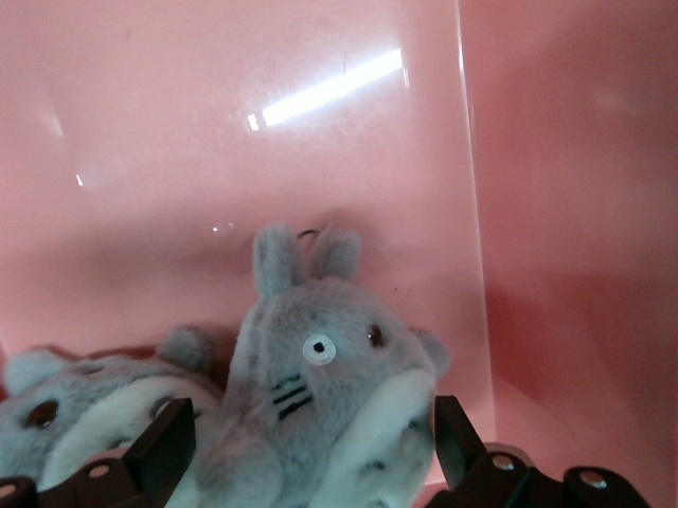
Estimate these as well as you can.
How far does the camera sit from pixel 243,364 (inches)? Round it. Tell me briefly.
Around 6 inches.
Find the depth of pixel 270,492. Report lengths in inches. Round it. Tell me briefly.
Roughly 5 inches from the viewpoint.
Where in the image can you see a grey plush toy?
323,413
